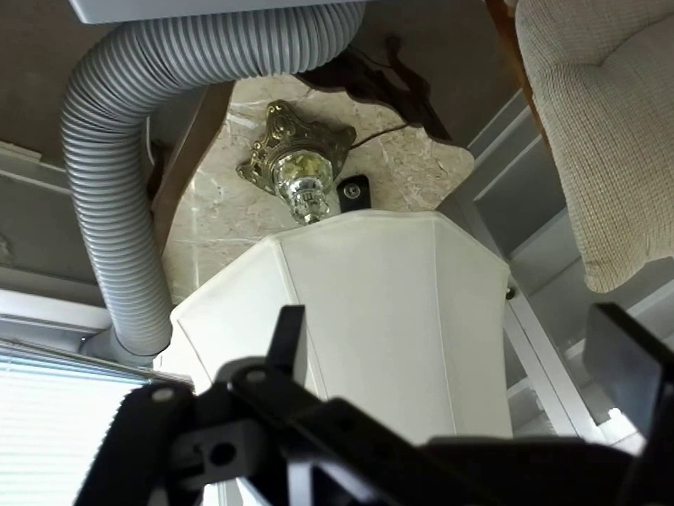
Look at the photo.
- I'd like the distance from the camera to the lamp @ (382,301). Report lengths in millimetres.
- I'd say 607mm.
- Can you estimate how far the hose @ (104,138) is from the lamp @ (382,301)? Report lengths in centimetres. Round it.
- About 58cm.
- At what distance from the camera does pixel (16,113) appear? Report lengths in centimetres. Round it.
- Roughly 140cm.
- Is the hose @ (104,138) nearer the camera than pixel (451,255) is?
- Nope.
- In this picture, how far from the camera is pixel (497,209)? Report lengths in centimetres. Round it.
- Somewhere near 176cm.
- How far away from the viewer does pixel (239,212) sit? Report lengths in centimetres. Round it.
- Depth: 110cm.
